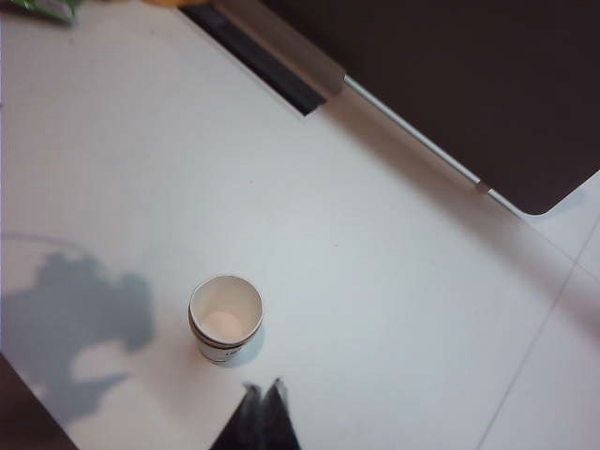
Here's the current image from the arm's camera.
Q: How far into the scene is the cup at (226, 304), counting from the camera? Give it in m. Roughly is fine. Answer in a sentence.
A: In camera coordinates, the cup at (226, 304) has a depth of 0.51 meters.
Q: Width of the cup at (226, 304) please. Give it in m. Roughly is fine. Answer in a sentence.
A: Measured across, the cup at (226, 304) comes to 0.07 meters.
